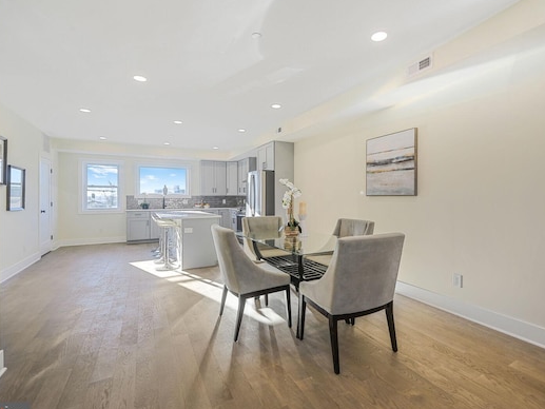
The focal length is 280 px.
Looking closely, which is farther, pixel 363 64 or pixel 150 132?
pixel 150 132

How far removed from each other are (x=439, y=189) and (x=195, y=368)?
2.81 metres

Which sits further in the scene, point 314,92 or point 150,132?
point 150,132

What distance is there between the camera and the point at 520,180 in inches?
85.8

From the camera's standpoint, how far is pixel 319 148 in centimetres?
485

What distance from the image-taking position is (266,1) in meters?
1.87

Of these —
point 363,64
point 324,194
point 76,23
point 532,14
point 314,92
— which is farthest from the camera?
point 324,194

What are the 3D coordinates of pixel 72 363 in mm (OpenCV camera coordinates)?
(-1398, 1116, 2095)

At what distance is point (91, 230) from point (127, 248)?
137 centimetres

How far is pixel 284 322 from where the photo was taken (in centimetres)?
265

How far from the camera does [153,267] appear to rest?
15.9 feet

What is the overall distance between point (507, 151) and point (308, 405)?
254cm

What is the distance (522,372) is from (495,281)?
832 millimetres

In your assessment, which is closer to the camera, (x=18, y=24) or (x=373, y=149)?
(x=18, y=24)

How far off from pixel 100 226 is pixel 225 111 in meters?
5.20

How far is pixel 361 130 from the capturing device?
3887 millimetres

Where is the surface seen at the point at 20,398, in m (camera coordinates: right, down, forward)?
(-1.44, 1.12, 1.74)

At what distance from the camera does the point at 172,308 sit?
3.06m

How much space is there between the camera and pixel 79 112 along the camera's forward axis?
4.54 metres

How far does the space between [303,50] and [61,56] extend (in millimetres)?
2232

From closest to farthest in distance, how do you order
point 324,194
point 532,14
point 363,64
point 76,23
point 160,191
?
point 532,14, point 76,23, point 363,64, point 324,194, point 160,191

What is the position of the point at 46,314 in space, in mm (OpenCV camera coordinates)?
(-2218, 1090, 2962)

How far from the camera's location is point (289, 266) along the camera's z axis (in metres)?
3.00
